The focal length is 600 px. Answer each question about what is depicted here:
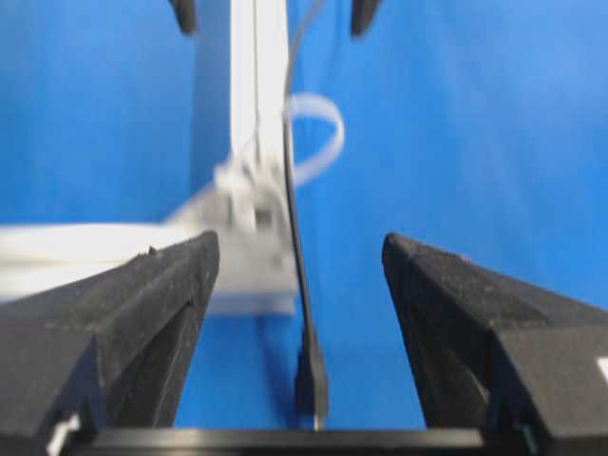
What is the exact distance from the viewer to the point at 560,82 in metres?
0.372

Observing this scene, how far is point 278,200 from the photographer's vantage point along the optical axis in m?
0.277

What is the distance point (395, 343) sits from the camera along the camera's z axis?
28.0 centimetres

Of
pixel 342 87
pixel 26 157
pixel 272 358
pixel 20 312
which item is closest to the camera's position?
pixel 20 312

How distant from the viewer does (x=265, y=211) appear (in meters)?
0.276

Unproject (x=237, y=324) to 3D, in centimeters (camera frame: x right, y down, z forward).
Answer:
(-2.5, 4.6, 27.8)

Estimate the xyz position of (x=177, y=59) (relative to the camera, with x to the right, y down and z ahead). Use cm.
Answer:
(-6.8, -9.7, 35.4)

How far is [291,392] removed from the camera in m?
0.264

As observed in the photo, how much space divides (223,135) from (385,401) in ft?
0.531

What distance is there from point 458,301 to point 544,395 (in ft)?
0.094

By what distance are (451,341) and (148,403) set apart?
0.193 feet

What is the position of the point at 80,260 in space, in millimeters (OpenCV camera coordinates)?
(-92, 16, 260)

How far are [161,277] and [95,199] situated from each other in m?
0.211

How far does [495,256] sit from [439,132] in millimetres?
80

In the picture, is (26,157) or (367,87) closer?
(26,157)

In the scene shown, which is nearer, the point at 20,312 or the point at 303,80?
the point at 20,312

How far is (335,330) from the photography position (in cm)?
28.1

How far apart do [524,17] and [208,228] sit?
266mm

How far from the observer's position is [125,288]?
9.9 cm

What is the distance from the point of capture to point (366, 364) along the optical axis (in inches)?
10.77

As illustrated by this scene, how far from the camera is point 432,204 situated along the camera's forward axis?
0.320 m

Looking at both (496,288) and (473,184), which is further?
(473,184)

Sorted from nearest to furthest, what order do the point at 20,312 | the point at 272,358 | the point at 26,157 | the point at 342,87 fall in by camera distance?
the point at 20,312, the point at 272,358, the point at 26,157, the point at 342,87
